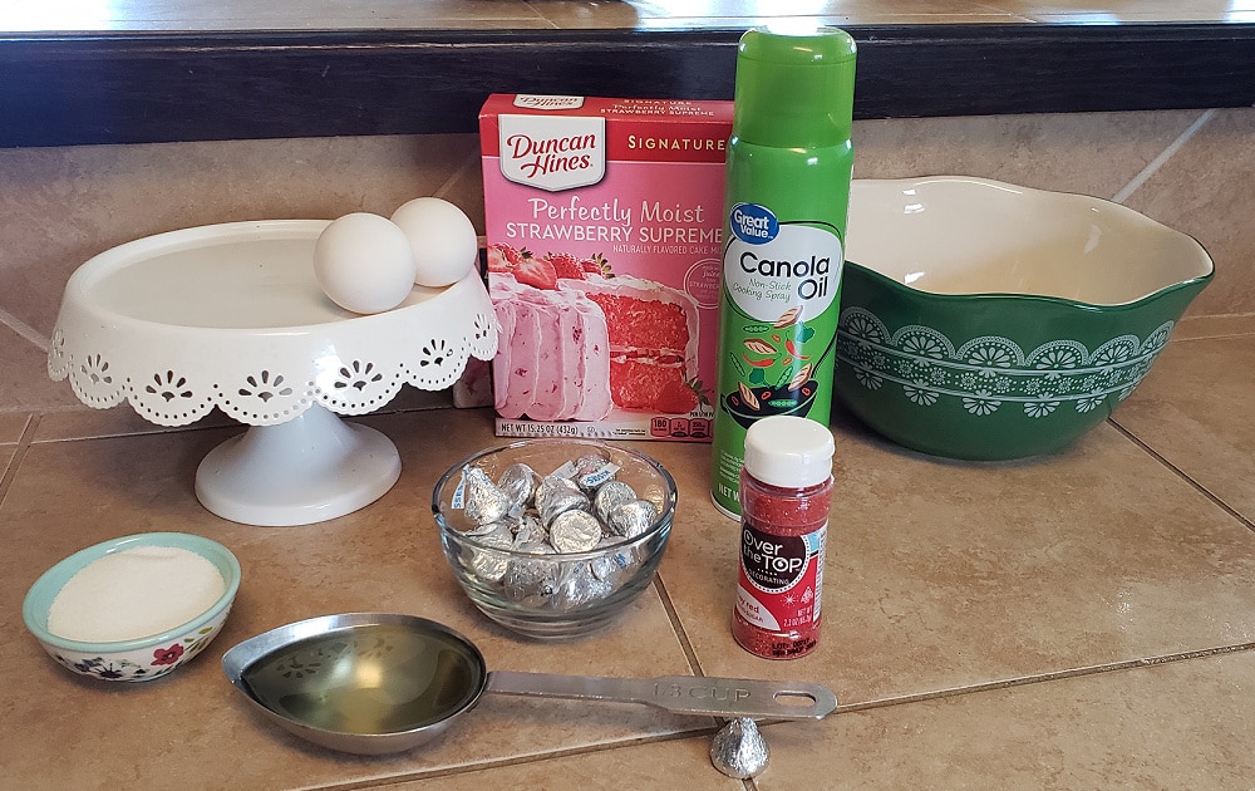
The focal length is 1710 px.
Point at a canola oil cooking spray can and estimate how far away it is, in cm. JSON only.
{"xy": [783, 239], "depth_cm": 86.7}
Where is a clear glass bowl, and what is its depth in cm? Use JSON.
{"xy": [552, 573], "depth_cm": 81.3}
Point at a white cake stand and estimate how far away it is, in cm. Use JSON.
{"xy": [262, 359], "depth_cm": 84.7}
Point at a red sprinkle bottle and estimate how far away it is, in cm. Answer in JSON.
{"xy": [782, 536], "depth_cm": 79.6}
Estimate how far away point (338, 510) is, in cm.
93.6
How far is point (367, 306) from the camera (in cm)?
87.5
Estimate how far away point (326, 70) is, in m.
0.957
